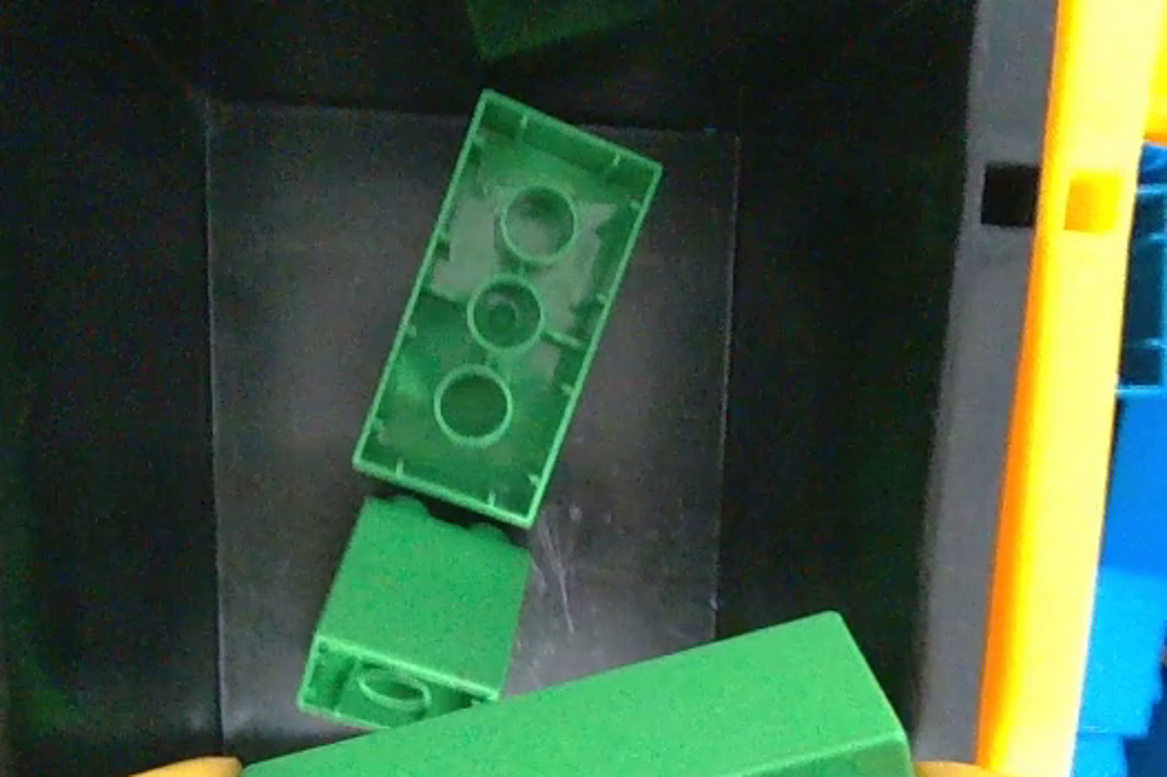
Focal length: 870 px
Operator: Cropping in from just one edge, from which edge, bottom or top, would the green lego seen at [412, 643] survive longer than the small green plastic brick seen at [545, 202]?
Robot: top
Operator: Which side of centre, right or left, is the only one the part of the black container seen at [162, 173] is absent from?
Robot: right
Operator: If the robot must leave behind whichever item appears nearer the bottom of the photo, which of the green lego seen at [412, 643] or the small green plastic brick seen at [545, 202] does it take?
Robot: the small green plastic brick
